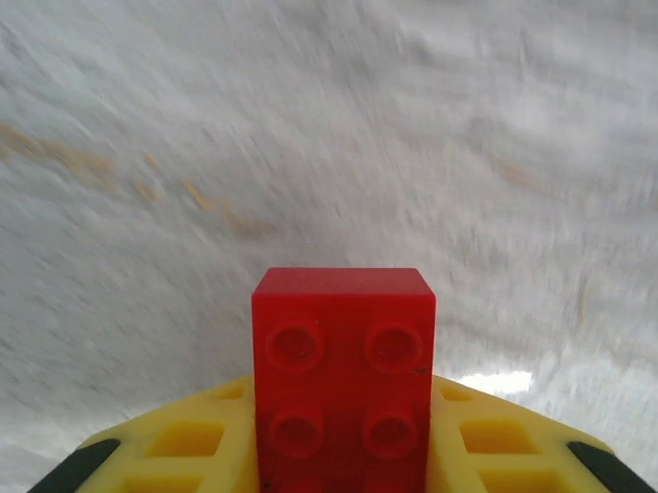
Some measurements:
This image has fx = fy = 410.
quick q: the red brick at (343, 381) farther from cam than the point at (526, 345)? Reply YES or NO.
NO
distance the point at (468, 217) and the point at (333, 122)
(in metres)
0.056 m
Judging from the image, how far is the point at (315, 135) from the red brick at (343, 381)? (in metres)
0.086 m
